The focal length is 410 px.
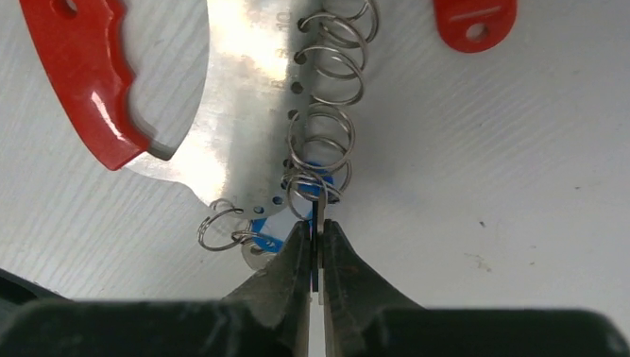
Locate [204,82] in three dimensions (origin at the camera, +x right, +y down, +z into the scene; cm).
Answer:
(-3.9, -3.4, 14.3)

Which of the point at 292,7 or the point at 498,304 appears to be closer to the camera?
the point at 292,7

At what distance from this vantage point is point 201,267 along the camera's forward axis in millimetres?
201

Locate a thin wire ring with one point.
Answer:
[315, 203]

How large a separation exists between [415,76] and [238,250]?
0.368ft

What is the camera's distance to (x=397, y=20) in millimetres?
127

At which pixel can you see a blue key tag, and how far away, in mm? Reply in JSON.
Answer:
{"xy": [272, 226], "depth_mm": 181}

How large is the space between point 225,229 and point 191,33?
0.087 metres

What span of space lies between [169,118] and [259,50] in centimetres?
4.5

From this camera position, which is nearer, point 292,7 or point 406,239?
point 292,7

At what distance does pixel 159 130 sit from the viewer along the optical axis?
6.12 inches

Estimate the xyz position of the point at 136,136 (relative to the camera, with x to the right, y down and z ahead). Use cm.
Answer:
(-6.8, -1.6, 15.5)

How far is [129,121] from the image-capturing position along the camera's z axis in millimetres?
152

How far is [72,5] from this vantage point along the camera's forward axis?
12.7cm

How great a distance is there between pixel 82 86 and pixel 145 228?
0.235 feet

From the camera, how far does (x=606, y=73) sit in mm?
133

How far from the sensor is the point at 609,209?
0.166 meters

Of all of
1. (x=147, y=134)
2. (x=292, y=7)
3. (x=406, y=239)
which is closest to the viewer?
(x=292, y=7)

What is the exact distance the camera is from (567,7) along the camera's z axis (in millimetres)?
121
